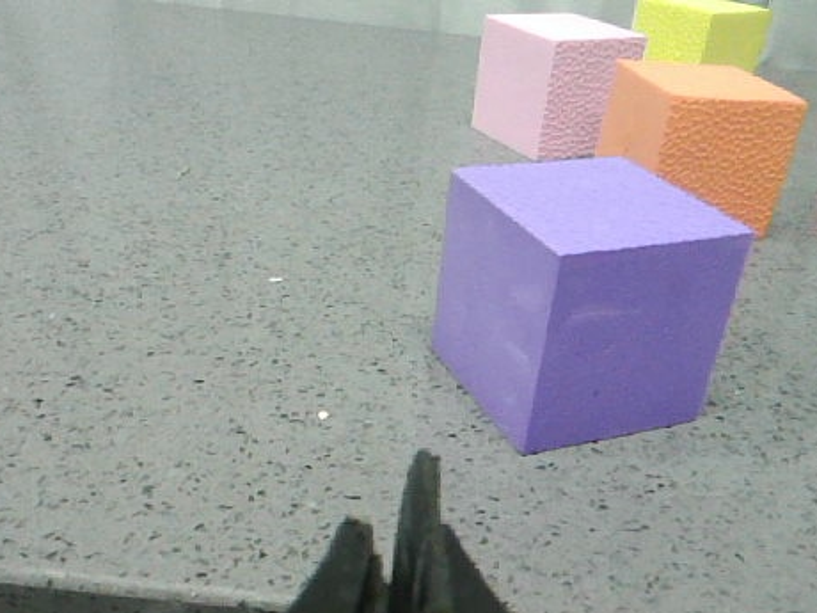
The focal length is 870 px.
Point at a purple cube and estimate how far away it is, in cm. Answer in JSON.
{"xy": [590, 276], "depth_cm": 21.1}
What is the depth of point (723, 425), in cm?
25.6
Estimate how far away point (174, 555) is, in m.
0.193
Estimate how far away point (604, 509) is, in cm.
21.9
